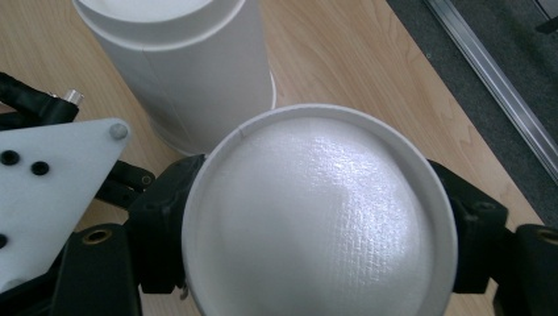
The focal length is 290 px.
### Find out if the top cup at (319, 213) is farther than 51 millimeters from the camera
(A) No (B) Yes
B

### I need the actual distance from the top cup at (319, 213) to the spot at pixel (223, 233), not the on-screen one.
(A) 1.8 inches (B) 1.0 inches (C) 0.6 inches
B

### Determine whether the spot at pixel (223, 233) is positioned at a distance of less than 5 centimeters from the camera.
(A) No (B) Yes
A

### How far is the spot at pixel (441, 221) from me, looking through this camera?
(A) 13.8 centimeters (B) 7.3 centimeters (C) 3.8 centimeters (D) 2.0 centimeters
B

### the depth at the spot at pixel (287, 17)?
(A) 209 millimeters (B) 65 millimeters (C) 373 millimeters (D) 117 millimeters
C

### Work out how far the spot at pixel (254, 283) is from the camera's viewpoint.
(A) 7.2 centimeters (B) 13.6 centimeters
A

